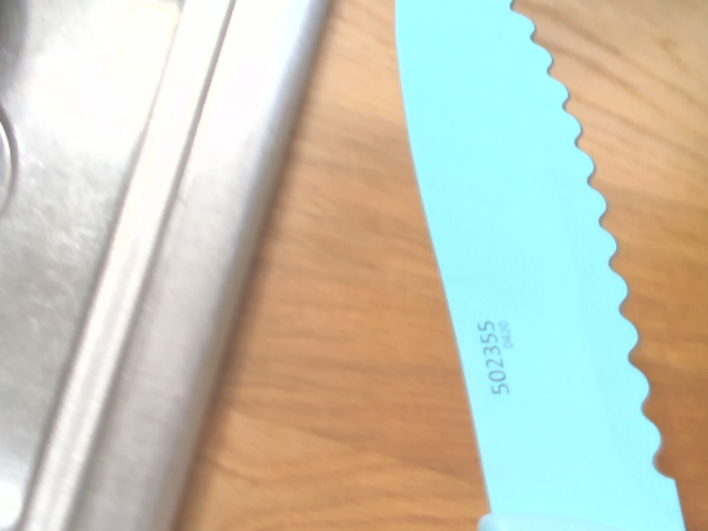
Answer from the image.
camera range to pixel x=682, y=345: 0.267 metres
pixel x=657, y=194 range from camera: 0.272 metres
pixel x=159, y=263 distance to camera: 0.258 metres
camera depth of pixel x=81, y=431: 0.252 metres
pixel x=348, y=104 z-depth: 0.272 metres
